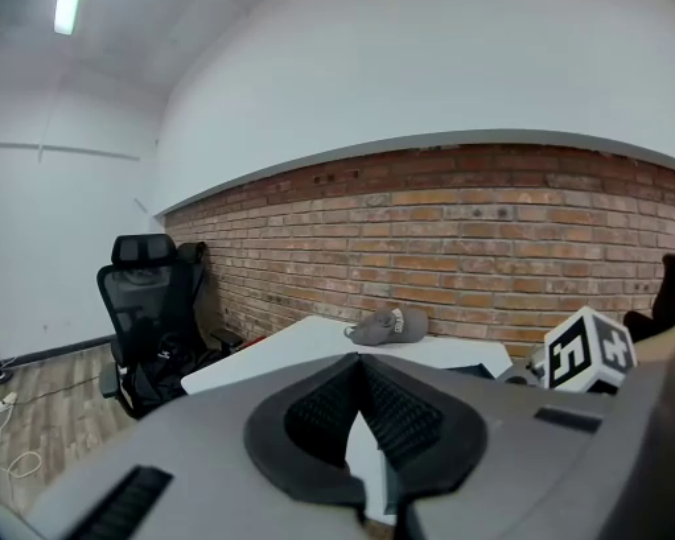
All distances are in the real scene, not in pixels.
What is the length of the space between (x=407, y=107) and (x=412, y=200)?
0.32m

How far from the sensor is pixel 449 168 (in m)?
0.57

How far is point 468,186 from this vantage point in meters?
0.55

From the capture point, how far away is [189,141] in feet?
4.14

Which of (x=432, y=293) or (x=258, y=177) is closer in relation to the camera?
(x=432, y=293)

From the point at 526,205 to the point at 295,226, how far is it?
3.119 ft

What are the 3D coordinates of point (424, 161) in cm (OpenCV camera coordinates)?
(30.7, -38.7, 61.0)

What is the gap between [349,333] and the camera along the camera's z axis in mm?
706

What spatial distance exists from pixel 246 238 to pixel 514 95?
139.2 cm

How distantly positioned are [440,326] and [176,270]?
1353 millimetres

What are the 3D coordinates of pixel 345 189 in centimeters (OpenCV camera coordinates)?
(2.9, -33.5, 78.7)

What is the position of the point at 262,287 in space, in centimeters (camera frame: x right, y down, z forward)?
(-43.9, 10.3, 114.2)

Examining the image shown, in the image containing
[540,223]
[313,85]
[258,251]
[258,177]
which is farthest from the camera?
[258,251]

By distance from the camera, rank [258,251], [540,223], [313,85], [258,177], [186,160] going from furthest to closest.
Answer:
[186,160]
[258,251]
[258,177]
[313,85]
[540,223]

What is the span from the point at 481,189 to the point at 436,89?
35.9cm

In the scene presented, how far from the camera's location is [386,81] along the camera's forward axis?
49.9 cm

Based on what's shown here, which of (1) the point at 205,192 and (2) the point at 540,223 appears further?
(1) the point at 205,192

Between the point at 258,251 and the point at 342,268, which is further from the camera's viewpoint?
the point at 258,251

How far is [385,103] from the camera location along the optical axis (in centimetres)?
51.9

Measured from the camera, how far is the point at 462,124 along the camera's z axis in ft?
1.37

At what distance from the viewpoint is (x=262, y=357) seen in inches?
23.60

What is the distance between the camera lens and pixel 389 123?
20.70 inches

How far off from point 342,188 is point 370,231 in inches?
8.83
